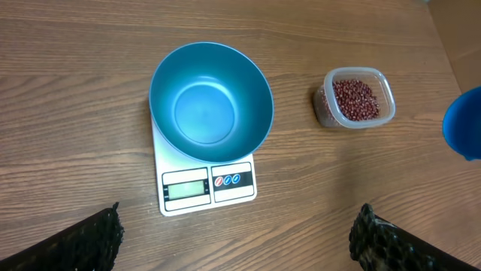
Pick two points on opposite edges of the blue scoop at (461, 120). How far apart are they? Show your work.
Real span ≈ 7.2 cm
Opposite edges: (461, 95), (461, 154)
Apparent span = 154 − 95 = 59 px
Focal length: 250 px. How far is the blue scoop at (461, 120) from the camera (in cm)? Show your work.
Depth = focal length × real span / apparent span = 250 × 7.2 / 59 = 30.5 cm
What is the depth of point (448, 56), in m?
0.747
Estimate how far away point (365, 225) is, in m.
0.091
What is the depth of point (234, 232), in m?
0.386
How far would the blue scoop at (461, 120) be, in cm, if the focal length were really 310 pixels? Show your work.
Depth = focal length × real span / apparent span = 310 × 7.2 / 59 = 37.8 cm
